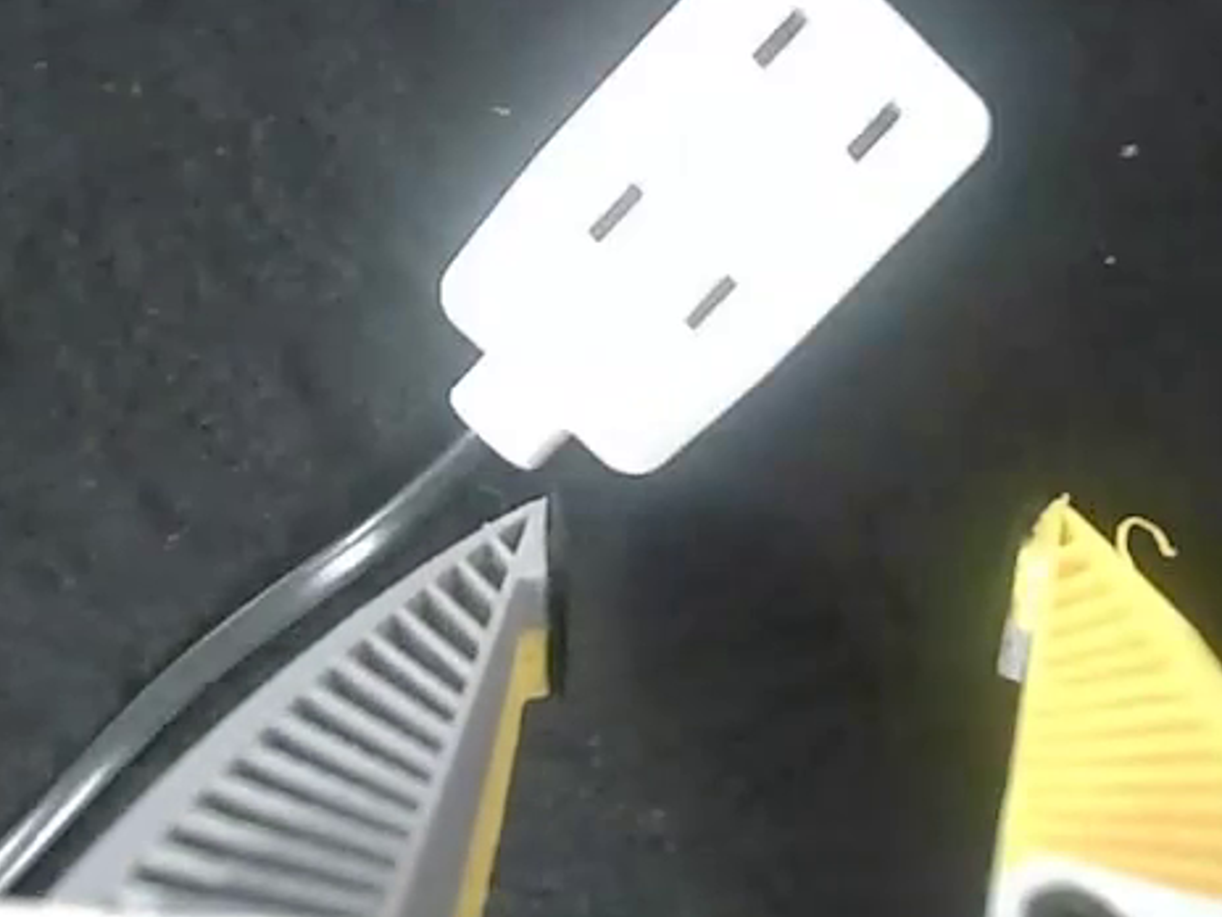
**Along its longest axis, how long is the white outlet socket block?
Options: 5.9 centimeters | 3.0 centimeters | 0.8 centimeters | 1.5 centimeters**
5.9 centimeters

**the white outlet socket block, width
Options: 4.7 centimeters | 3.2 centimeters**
3.2 centimeters

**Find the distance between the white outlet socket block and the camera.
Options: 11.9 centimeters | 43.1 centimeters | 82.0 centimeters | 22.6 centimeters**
11.9 centimeters

